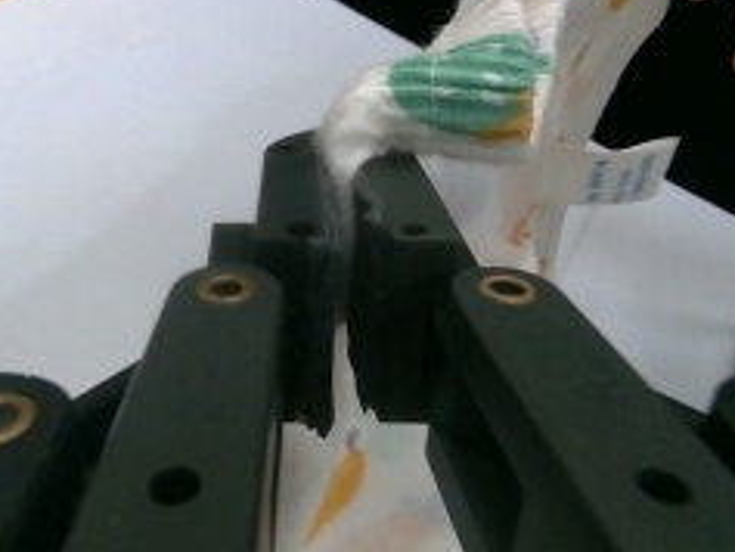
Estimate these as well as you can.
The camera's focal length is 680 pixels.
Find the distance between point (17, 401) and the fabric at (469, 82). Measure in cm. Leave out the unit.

8.2

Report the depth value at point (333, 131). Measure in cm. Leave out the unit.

11.2

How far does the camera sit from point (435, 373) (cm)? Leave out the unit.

9.1

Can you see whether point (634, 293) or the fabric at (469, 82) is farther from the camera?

point (634, 293)

